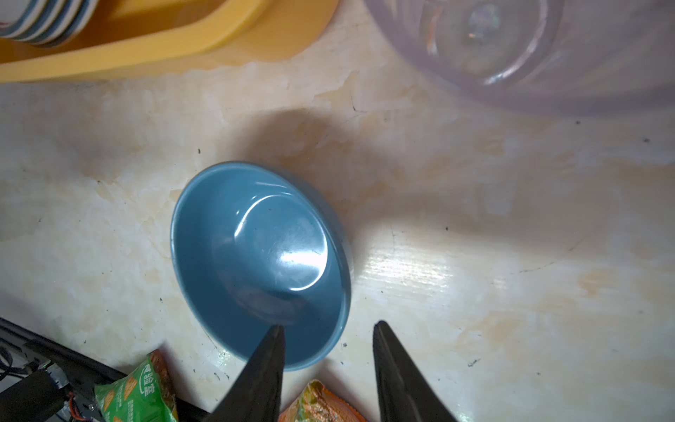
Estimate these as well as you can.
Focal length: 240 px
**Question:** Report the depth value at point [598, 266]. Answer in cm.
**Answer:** Estimated at 11.2 cm.

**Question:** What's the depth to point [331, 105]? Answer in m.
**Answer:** Point [331, 105] sits about 0.140 m away.

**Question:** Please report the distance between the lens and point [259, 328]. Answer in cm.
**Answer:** Close to 16.2 cm.

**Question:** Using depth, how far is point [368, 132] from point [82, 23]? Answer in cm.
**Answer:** About 19.7 cm.

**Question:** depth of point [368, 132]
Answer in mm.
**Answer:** It's roughly 135 mm from the lens.

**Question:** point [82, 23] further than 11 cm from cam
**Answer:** Yes.

